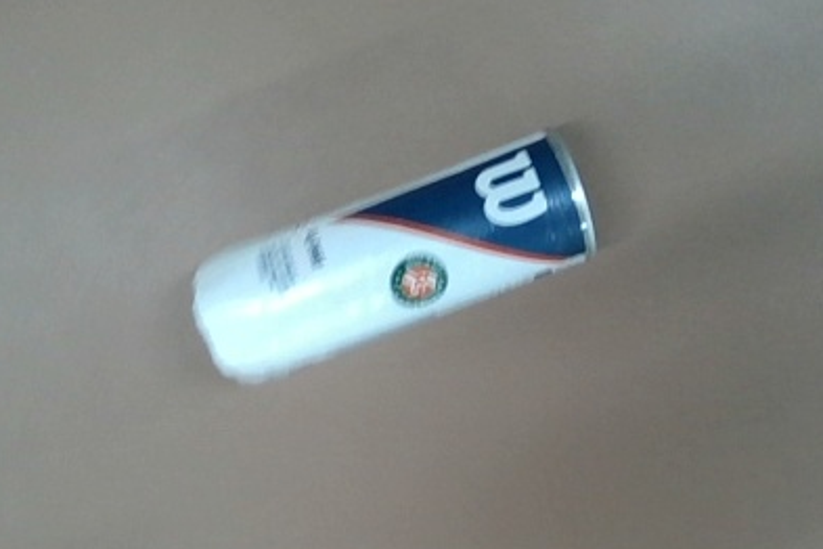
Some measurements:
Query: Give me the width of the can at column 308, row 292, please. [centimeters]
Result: I'd say 6.8 cm.
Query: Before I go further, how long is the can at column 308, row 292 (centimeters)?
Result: around 20.9 cm
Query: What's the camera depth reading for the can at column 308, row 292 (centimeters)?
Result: 41.9 cm or so.
